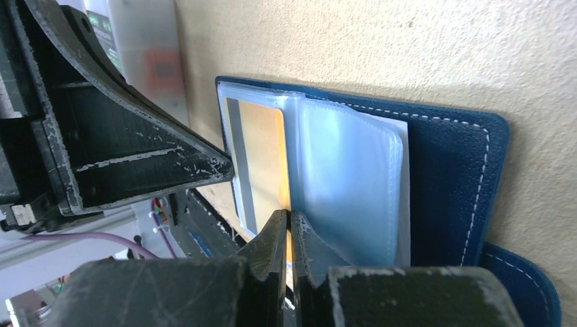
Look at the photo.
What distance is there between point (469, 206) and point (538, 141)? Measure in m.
approximately 0.025 meters

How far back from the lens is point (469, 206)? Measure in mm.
approximately 86 millimeters

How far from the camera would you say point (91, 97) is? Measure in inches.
approximately 5.6 inches

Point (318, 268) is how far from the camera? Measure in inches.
approximately 2.9 inches

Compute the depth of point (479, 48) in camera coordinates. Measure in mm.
approximately 75 millimeters

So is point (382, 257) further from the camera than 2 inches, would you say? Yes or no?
yes

